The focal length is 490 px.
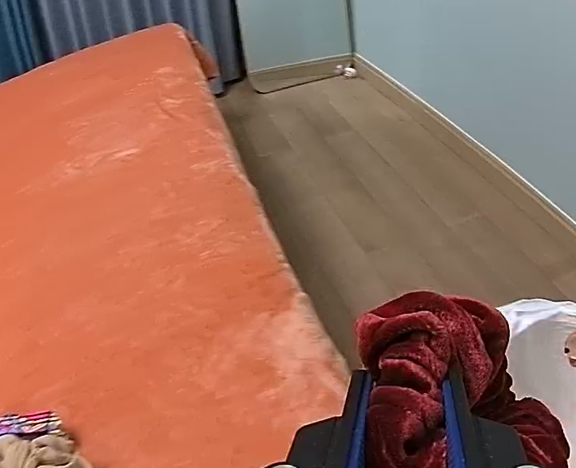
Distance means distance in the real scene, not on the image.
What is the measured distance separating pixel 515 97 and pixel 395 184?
447 mm

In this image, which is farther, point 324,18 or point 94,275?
point 324,18

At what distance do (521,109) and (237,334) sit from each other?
1.08m

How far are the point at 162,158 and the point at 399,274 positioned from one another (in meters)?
0.66

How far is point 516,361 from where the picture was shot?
424 mm

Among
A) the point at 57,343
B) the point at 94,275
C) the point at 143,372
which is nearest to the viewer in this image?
the point at 143,372

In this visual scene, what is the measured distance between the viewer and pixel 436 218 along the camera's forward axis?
132.0 cm

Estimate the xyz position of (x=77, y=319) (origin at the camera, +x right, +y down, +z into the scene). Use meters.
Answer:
(-0.250, 0.093, 0.533)

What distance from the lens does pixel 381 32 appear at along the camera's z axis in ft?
6.10

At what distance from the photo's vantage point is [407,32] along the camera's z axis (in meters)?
1.67

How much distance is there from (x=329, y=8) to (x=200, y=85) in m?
1.31

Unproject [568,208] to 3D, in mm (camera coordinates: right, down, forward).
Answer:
(727, -75, 1138)

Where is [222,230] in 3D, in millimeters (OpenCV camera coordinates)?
(-82, -5, 613)

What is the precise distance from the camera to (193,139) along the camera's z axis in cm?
80.8

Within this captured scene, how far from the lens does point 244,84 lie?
217.7 cm

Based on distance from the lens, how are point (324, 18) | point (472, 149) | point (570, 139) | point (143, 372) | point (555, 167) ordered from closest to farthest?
point (143, 372), point (570, 139), point (555, 167), point (472, 149), point (324, 18)

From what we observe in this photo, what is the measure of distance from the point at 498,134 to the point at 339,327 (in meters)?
0.76

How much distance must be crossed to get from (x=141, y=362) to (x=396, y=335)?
40.0cm

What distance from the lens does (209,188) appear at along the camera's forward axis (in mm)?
687

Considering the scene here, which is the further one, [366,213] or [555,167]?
[366,213]

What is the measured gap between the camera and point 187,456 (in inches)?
15.15

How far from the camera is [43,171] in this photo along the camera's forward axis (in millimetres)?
826

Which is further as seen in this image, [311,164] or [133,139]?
[311,164]
